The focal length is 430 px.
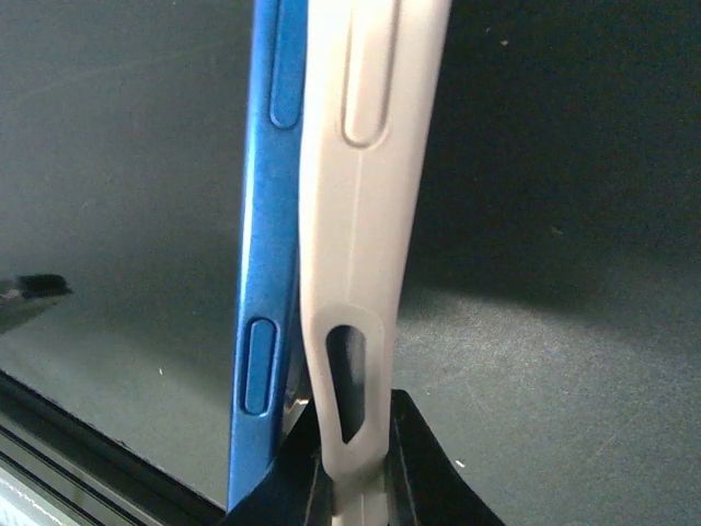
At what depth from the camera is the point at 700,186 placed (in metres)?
0.088

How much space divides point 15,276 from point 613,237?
0.251 metres

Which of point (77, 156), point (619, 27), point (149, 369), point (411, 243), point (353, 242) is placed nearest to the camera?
point (353, 242)

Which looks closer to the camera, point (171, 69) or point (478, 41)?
point (478, 41)

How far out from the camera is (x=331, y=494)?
68mm

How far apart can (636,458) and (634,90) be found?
0.093 metres

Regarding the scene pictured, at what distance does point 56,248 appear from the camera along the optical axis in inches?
7.44

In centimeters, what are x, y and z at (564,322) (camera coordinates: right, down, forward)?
(5.6, 1.5, 10.8)

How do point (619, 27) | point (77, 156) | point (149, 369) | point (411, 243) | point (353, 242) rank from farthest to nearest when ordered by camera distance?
point (149, 369), point (77, 156), point (411, 243), point (619, 27), point (353, 242)

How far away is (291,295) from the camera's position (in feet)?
0.210

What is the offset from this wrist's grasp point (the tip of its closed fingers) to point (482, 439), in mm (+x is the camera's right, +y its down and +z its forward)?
(39, 20, 35)

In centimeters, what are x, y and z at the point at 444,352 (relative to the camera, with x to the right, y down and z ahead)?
(2.9, 2.6, 12.6)

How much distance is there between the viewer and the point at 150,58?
0.439 ft

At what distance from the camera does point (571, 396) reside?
0.374 ft

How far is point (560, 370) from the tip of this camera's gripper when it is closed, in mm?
57

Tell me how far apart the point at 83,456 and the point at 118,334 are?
0.114 m

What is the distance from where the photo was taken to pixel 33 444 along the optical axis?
0.268 meters

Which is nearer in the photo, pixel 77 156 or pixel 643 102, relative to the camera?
pixel 643 102

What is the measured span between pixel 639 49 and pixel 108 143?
16.0 centimetres

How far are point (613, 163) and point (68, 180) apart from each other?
0.613 feet

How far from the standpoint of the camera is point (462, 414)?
0.427 feet

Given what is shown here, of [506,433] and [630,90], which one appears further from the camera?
[506,433]

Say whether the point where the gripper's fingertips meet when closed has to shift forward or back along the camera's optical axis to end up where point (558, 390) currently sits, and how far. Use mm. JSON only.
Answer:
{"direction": "forward", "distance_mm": 20}

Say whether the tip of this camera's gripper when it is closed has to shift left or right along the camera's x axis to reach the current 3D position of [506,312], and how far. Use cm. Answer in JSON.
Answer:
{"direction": "right", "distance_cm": 4.0}

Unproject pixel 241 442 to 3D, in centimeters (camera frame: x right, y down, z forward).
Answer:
(-1.7, 2.9, 7.1)

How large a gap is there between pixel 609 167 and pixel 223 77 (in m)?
0.105

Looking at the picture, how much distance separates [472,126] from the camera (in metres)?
0.102
